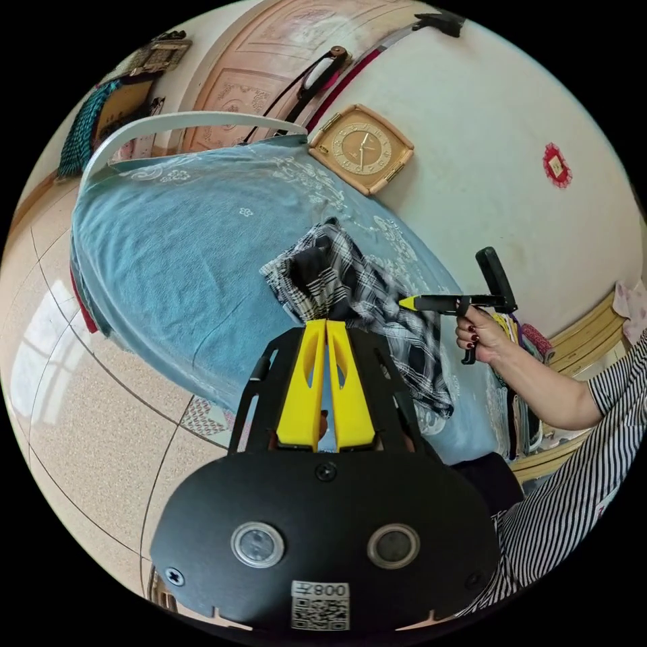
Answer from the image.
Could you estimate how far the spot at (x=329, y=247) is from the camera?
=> 30.5 cm.
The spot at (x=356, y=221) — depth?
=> About 61.5 cm.
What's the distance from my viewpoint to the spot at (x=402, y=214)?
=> 104.8 cm from the camera.
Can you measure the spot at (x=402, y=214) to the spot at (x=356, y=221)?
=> 68.3 cm or so.
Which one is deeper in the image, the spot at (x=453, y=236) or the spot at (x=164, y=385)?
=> Probably the spot at (x=453, y=236).
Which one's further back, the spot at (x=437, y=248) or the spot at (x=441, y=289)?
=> The spot at (x=437, y=248), it's more distant.
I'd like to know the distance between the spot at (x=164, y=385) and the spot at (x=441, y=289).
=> roughly 140.2 cm
